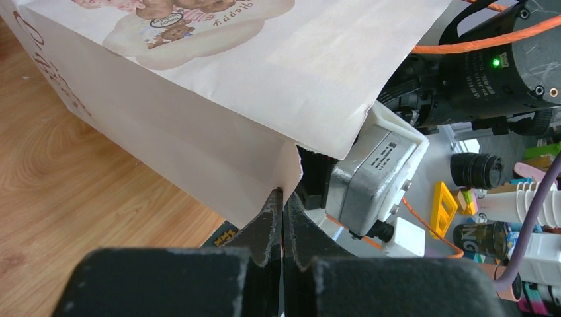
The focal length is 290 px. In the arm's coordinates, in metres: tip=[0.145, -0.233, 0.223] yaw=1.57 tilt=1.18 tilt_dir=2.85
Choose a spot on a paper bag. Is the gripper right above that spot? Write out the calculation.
Paper bag: pixel (219, 99)
Going straight down, the gripper lands at: (172, 206)
Offset right in the image ≈ -0.043 m (measured parallel to the ground, though from here the point appears right of the landing spot)
Offset up in the image ≈ 0.036 m
Image right, in the arm's axes = (cos(yaw), sin(yaw)) = (cos(1.57), sin(1.57)) = (0.001, 1.000)
Image up, in the arm's axes = (-sin(yaw), cos(yaw)) = (-1.000, 0.001)
Move = offset right · image right + offset up · image up = -0.043 · (0.001, 1.000) + 0.036 · (-1.000, 0.001) = (-0.036, -0.043) m
Target = tip + move = (0.145, -0.233) + (-0.036, -0.043) = (0.109, -0.276) m
Distance to move = √((-0.036)² + (-0.043)²) = 0.056 m
Lined up (within 0.02 m)? 0.056 ≥ 0.02, so no
